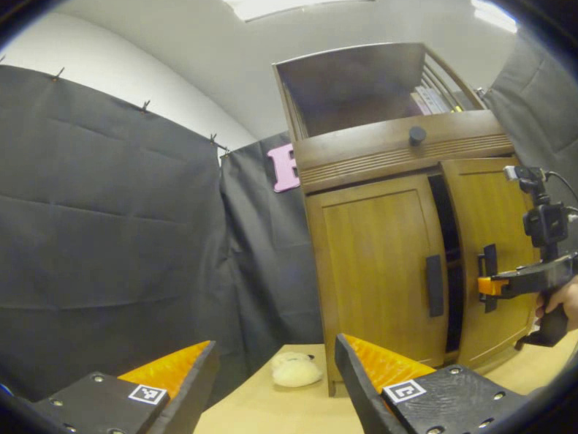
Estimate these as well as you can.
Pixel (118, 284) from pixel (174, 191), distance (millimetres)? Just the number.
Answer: 677
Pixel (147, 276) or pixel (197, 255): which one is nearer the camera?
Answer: pixel (147, 276)
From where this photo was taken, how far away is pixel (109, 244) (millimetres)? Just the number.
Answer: 789
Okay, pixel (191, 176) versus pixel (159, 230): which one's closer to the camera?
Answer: pixel (159, 230)
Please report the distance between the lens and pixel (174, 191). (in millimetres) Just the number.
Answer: 1222
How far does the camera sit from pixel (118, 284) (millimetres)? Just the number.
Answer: 769
